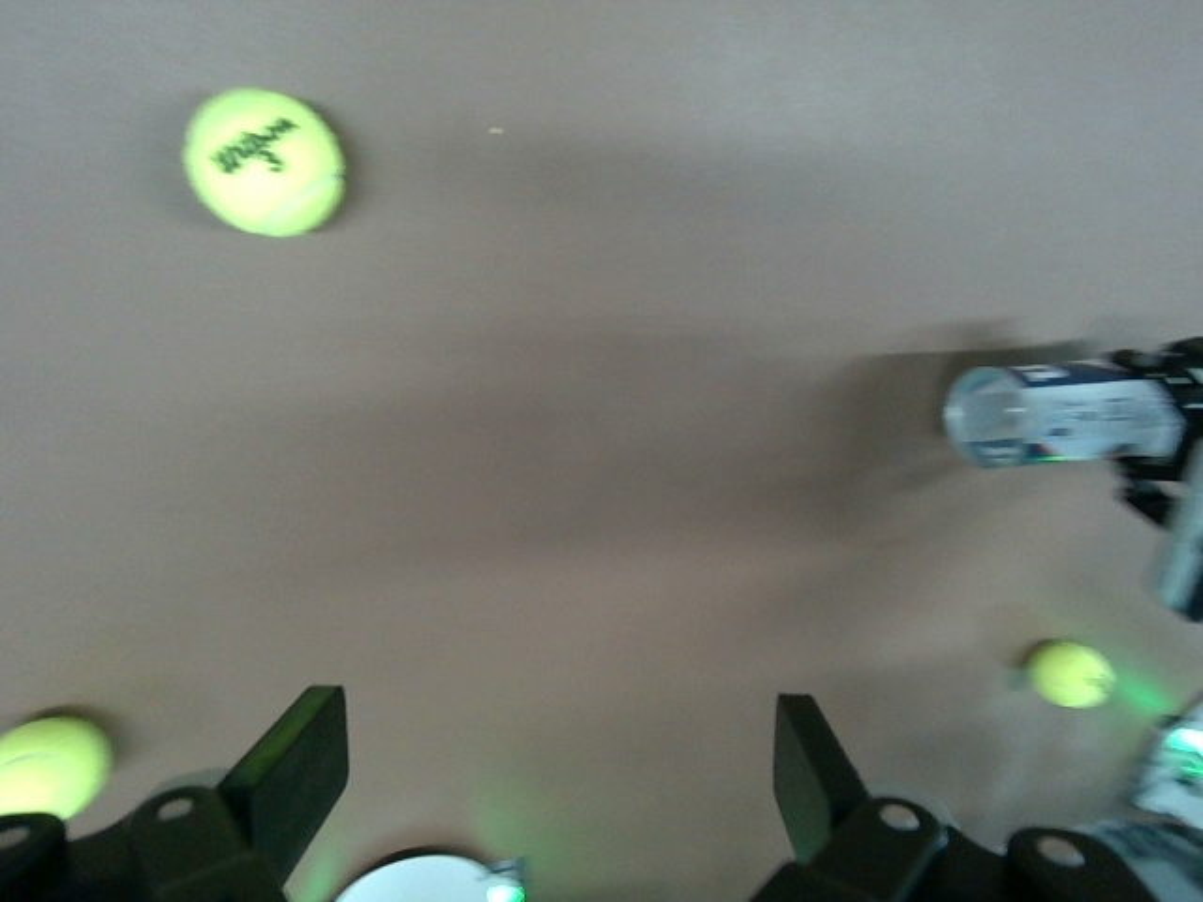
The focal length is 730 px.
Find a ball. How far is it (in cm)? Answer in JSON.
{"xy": [265, 168], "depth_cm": 33.6}
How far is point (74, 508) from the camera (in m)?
0.435
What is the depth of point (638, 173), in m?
0.450
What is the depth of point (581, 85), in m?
0.418
